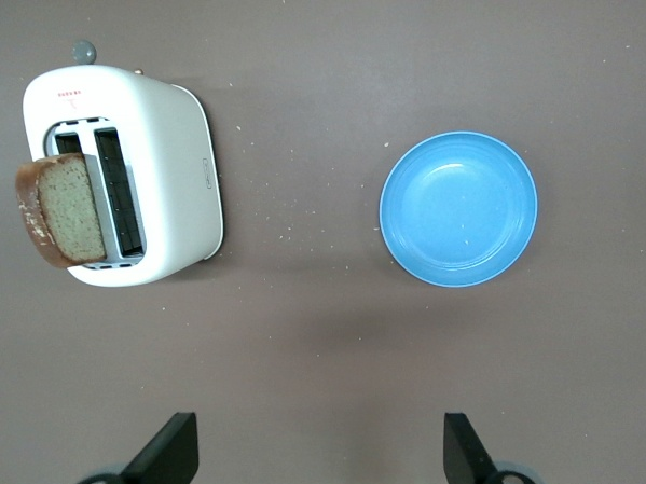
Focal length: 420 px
> Which side of the image, left or right, is farther from the white toaster?
A. left B. right
B
> Which way should the gripper move sideways to bump into the white toaster, right or left, from the camera's view?
A. left B. right
A
